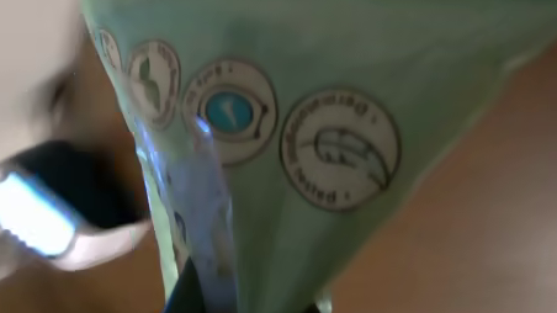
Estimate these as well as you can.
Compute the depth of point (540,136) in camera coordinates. ~15.0 cm
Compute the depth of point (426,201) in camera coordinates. ~18.6 cm
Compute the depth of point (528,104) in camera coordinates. ~14.8 cm
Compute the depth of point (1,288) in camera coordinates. ~92.7 cm
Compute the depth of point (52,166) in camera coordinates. ~32.1 cm
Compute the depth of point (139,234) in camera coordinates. ~37.4 cm
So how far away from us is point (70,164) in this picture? ~33.2 cm
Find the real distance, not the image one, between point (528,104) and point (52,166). ~33.0 cm
